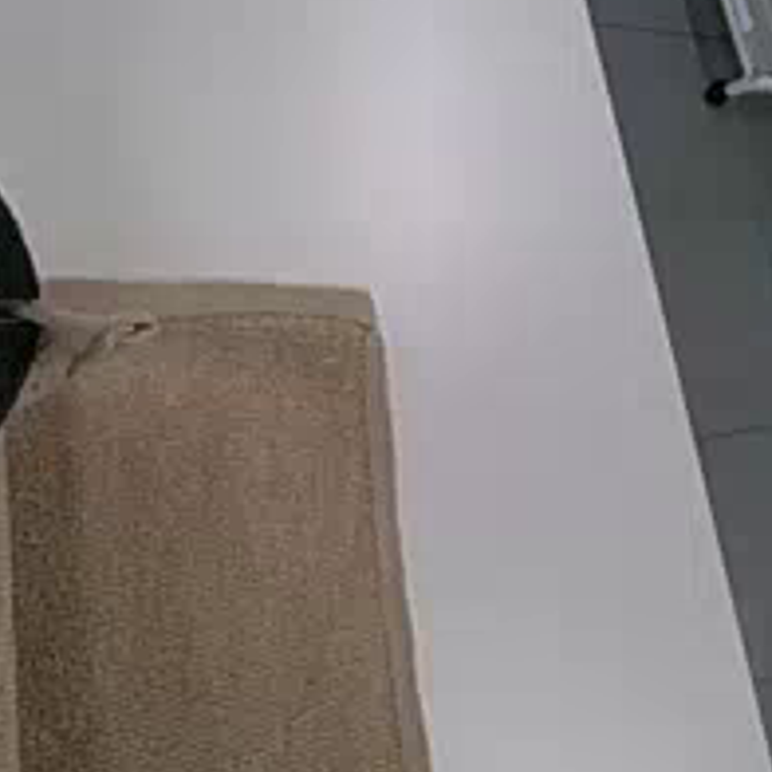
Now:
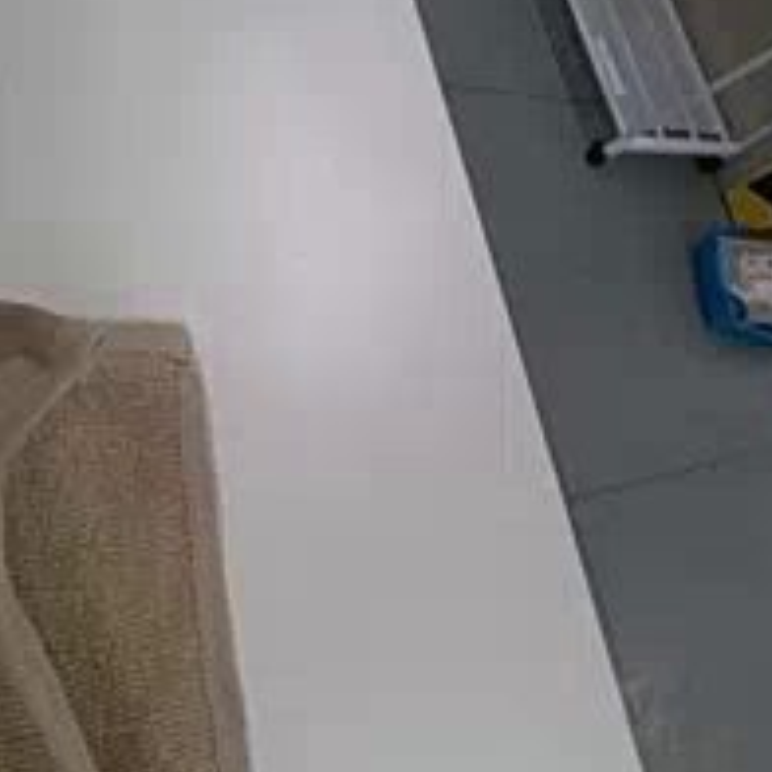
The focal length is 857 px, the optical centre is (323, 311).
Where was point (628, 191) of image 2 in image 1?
[748, 133]
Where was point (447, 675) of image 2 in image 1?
[592, 636]
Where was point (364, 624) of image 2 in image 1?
[521, 587]
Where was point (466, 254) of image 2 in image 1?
[623, 241]
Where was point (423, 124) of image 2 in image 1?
[586, 110]
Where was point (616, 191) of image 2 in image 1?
[735, 133]
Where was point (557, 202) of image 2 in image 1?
[672, 144]
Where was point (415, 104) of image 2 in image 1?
[579, 90]
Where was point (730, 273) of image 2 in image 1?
out of view
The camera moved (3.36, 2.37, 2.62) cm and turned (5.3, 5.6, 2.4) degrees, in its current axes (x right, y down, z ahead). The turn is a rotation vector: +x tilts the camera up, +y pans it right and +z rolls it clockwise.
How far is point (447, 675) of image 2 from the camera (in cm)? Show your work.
Same point in image 1: (592, 636)
Lens distortion: small
Without the rotation = (592, 636) rotated by (-5.3, -5.6, -2.4) degrees = (526, 710)
Disparity in x = 526 - 447 = 79 px
Pixels from centre = 526 - 323 = 203 px
Depth = (focal length * move right - pixels from centre * move ahead) / disparity = (857 * 3.36 - 203 * 2.62) / 79 = (2879.52 - 531.86) / 79 = 2347.66 / 79 = 29.7 cm
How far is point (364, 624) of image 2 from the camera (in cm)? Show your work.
Same point in image 1: (521, 587)
Lens distortion: small
Without the rotation = (521, 587) rotated by (-5.3, -5.6, -2.4) degrees = (453, 664)
Disparity in x = 453 - 364 = 89 px
Pixels from centre = 453 - 323 = 130 px
Depth = (focal length * move right - pixels from centre * move ahead) / disparity = (857 * 3.36 - 130 * 2.62) / 89 = (2879.52 - 340.6) / 89 = 2538.92 / 89 = 28.5 cm
